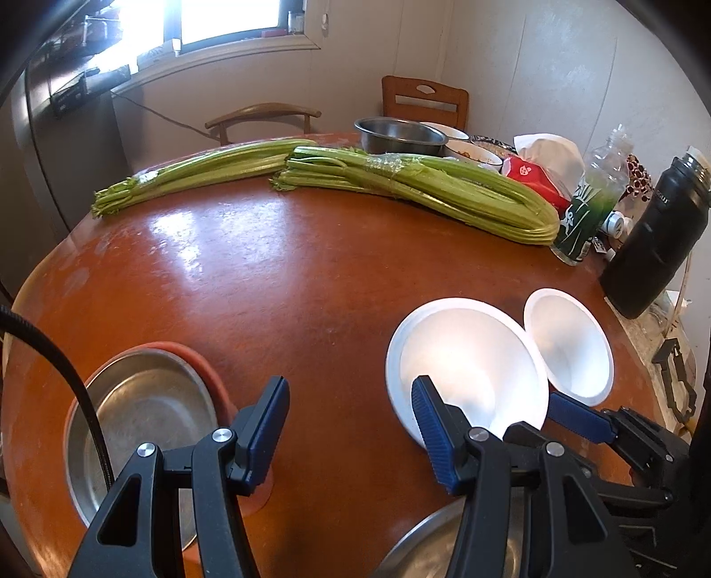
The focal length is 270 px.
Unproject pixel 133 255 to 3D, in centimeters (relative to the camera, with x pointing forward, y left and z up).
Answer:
(25.8, 27.6, 6.9)

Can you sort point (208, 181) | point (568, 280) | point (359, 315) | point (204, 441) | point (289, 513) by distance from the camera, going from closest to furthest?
1. point (204, 441)
2. point (289, 513)
3. point (359, 315)
4. point (568, 280)
5. point (208, 181)

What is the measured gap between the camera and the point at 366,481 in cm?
15.1

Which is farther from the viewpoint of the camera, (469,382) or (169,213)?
(169,213)

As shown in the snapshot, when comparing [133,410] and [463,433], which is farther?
[133,410]

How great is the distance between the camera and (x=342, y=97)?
0.960 m

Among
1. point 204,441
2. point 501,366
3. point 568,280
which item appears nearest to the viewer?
point 204,441

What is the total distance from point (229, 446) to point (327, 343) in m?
0.142

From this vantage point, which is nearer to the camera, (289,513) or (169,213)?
(289,513)

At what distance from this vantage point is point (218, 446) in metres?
0.069

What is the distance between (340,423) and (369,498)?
0.183 ft

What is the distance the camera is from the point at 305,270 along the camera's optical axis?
25.8 cm

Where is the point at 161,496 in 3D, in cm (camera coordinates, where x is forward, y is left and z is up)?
(4.9, 5.5, -5.3)

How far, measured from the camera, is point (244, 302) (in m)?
0.229

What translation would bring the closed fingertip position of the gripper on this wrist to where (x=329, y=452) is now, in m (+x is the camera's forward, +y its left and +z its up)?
(0.031, 0.015, -0.058)

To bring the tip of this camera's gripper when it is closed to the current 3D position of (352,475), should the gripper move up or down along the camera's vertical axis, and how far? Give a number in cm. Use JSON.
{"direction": "down", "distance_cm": 7.1}

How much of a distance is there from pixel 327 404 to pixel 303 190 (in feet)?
0.955

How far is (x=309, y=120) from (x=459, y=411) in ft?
3.962

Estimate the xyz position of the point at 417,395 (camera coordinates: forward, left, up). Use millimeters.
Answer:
(110, -27, -36)

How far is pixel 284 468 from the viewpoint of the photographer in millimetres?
151

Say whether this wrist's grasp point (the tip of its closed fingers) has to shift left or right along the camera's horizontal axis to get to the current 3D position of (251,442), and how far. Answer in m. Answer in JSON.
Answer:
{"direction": "left", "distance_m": 0.031}

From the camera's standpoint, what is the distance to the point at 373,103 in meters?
1.018

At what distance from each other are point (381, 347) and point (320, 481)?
0.111 meters

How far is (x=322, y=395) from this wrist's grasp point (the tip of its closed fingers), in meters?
0.064

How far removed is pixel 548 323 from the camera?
20.9 cm

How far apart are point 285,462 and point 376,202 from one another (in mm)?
316

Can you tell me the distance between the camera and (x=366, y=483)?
0.150m
